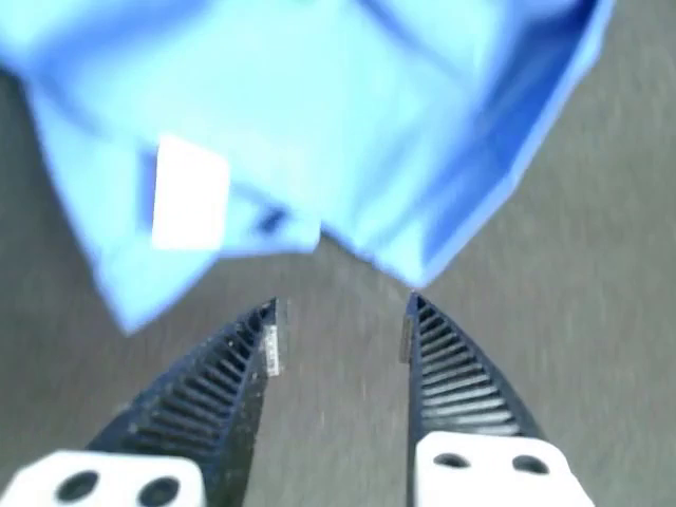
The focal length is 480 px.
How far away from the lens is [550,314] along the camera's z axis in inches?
5.20

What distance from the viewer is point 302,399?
0.14 meters

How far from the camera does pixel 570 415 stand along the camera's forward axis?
0.479ft

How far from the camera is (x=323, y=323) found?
0.14m

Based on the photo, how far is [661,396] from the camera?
14.3 cm

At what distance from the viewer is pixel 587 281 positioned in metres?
0.13

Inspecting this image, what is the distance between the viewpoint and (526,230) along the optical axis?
12.5 centimetres

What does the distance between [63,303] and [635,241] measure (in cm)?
15.2

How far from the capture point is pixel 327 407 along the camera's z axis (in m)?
0.14

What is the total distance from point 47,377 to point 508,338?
0.425 feet

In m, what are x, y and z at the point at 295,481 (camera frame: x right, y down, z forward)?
(-0.010, 0.073, 0.151)

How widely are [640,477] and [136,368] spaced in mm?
160

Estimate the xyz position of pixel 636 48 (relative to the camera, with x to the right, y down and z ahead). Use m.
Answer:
(0.073, -0.047, 0.112)

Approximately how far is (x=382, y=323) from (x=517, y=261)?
0.131 feet

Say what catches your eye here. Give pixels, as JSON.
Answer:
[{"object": "white tag", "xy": [191, 192]}]
